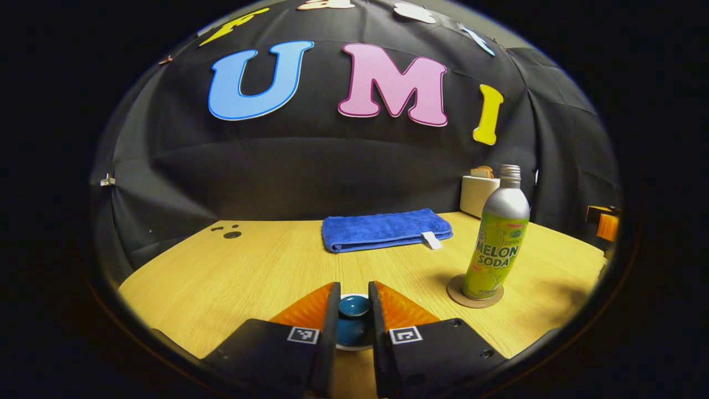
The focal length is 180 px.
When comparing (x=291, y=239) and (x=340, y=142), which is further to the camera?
(x=340, y=142)

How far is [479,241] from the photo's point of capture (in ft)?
0.555

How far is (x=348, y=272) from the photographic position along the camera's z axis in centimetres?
26.3

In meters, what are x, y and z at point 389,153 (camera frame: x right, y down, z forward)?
(0.092, -0.173, 0.515)

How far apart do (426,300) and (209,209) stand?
0.686m

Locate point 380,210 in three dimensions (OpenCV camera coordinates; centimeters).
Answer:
(7.2, 2.4, 59.2)

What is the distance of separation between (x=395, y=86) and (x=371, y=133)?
0.663ft

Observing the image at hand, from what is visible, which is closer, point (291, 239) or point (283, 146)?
point (291, 239)

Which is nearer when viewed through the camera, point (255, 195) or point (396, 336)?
point (396, 336)

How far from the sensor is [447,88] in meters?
0.443

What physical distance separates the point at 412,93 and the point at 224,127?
23.25 inches

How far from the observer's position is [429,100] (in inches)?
17.98

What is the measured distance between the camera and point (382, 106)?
1.476 ft

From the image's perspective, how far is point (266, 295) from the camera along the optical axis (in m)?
0.186

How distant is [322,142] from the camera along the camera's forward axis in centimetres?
46.7

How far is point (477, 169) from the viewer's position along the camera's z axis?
56.1 centimetres

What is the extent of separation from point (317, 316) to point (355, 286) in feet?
0.513

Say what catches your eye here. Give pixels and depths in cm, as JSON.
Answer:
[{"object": "white toaster", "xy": [478, 194], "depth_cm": 53.6}, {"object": "wooden table", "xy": [221, 277], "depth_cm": 20.1}, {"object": "dark blue teacup lid", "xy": [354, 306], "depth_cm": 11.0}, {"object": "round brown coaster", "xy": [460, 293], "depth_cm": 17.7}, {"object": "folded blue towel", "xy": [385, 230], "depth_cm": 39.4}]
